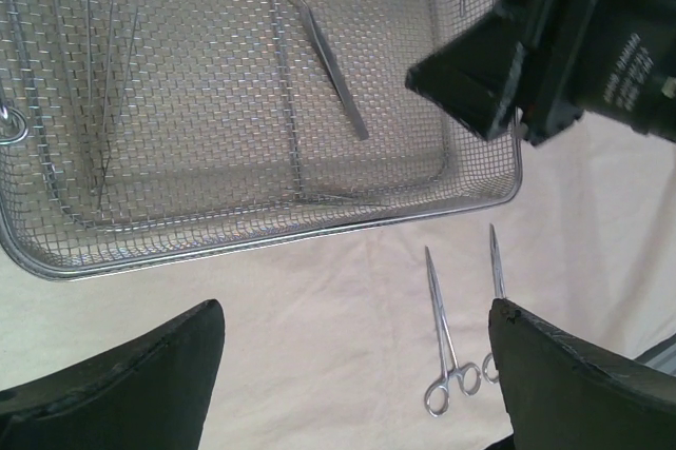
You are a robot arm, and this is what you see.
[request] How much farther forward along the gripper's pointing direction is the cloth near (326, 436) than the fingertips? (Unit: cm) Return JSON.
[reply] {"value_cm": 3.7}
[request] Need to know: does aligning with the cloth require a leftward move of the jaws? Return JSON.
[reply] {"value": true}
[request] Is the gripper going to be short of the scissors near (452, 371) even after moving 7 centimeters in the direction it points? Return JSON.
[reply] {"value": true}
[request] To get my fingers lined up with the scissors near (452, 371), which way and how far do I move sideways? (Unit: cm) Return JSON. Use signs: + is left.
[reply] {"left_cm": -9.0}
